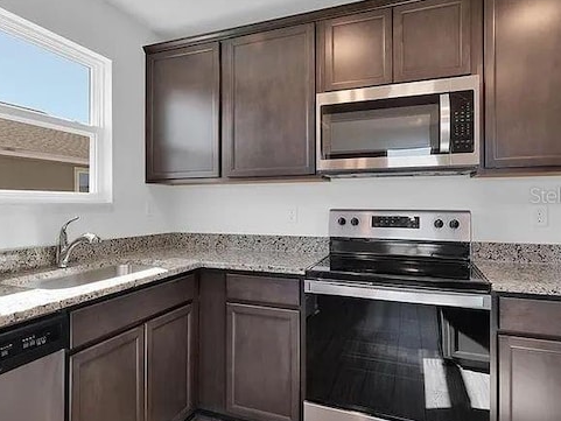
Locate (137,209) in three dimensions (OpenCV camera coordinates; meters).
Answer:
(-1.01, -0.01, 2.79)

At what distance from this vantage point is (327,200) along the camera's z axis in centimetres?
278

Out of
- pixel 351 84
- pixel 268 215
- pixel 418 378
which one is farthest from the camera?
pixel 268 215

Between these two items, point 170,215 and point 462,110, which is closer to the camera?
point 462,110

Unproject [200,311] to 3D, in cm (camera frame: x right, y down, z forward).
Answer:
(-48, 60, 239)

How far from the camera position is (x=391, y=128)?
225 cm

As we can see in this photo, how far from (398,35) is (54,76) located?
1.96 meters

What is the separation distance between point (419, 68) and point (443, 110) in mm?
273

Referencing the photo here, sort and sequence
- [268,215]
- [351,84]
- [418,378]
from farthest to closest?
1. [268,215]
2. [351,84]
3. [418,378]

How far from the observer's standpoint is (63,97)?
7.60 ft

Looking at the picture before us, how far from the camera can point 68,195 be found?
2292 mm

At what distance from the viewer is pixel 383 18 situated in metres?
2.26

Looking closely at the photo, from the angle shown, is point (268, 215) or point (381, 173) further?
point (268, 215)

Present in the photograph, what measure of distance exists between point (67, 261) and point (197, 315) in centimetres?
79

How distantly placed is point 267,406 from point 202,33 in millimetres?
2445

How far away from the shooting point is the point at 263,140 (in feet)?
8.33

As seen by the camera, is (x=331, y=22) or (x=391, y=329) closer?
(x=391, y=329)

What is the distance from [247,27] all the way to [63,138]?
133 cm

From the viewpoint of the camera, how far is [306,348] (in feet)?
7.08

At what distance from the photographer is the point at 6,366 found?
123 cm

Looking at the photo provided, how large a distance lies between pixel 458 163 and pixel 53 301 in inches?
76.0

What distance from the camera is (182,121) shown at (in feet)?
9.04

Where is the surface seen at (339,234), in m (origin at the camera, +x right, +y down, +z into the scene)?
(0.37, 0.15, 2.60)
